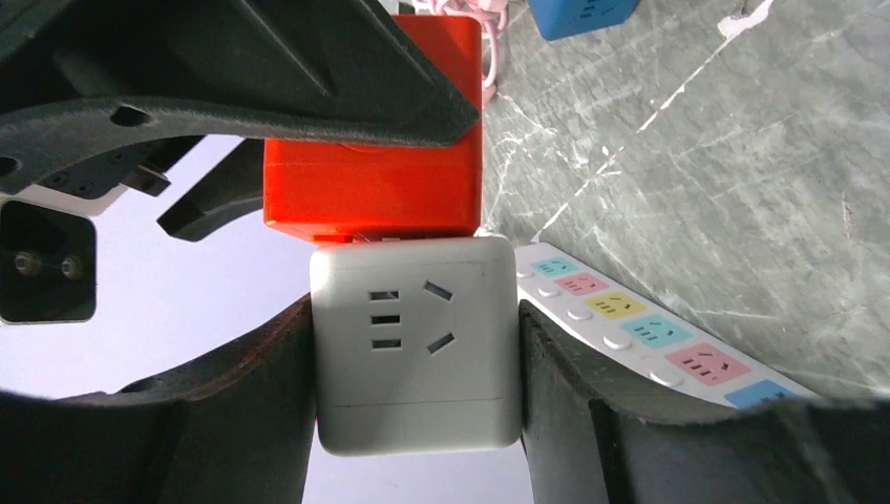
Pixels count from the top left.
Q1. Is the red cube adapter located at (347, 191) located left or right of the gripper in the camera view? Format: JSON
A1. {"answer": "left"}

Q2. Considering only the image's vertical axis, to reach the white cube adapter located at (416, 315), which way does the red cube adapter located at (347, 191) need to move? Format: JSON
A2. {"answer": "down"}

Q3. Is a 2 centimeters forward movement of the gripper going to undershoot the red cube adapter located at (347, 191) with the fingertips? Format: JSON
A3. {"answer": false}

